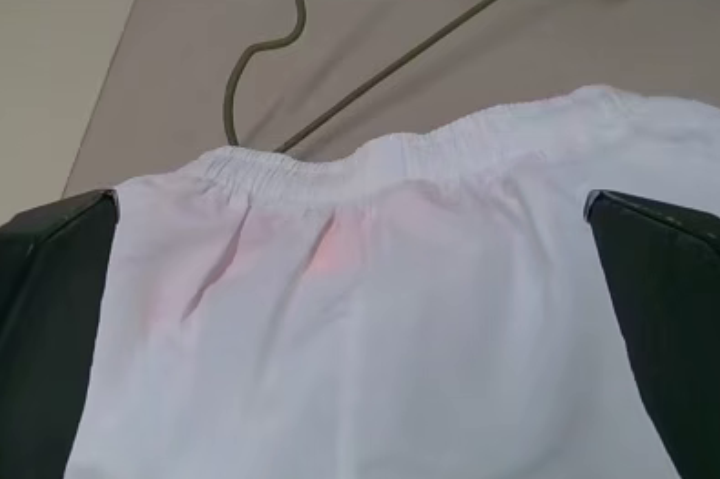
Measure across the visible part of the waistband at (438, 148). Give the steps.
True span: about 17.9 cm
Edge pixels: (222, 185), (630, 117)
Span in the image = sqrt((630 - 222)^2 + (185 - 117)^2) = 414 px
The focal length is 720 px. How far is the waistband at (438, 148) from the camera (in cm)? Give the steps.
Depth = focal length * true span / span in the image = 720 * 17.9 / 414 = 31.1 cm
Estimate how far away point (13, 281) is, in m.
0.071
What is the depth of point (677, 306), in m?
0.082
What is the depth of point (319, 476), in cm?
24.1
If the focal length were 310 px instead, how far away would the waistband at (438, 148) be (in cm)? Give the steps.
Depth = focal length * true span / span in the image = 310 * 17.9 / 414 = 13.4 cm
